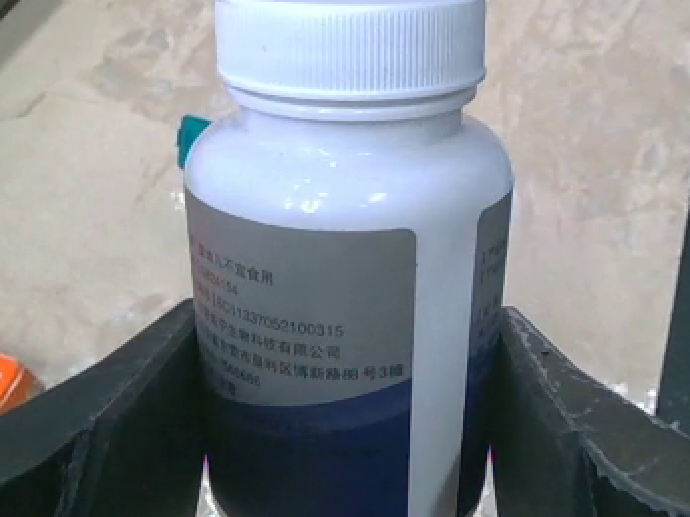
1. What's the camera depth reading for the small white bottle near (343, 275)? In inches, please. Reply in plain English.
4.0 inches, roughly.
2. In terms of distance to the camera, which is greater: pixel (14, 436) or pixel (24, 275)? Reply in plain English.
I think pixel (24, 275).
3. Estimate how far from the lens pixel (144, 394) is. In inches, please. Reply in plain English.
Somewhere near 4.2 inches.
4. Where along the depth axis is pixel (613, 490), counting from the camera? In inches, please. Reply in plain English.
Maybe 2.7 inches.
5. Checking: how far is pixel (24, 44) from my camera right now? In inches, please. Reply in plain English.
Approximately 15.7 inches.
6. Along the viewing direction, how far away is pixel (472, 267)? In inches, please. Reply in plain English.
Its depth is about 4.2 inches.
